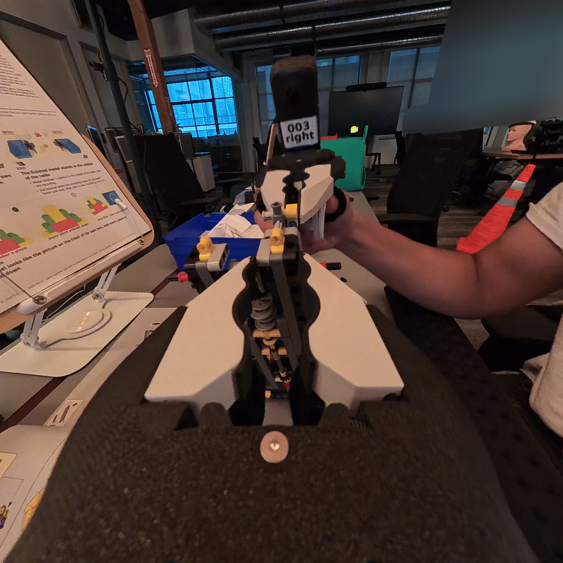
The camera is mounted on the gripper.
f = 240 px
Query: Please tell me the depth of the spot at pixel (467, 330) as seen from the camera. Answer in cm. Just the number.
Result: 134.6
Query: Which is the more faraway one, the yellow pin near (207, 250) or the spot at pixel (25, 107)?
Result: spot at pixel (25, 107)
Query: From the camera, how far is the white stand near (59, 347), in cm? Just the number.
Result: 41.5
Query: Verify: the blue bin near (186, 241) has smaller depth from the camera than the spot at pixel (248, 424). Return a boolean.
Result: false
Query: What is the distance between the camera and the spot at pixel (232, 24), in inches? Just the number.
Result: 166.3
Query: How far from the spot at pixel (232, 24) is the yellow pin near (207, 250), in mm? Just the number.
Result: 6152
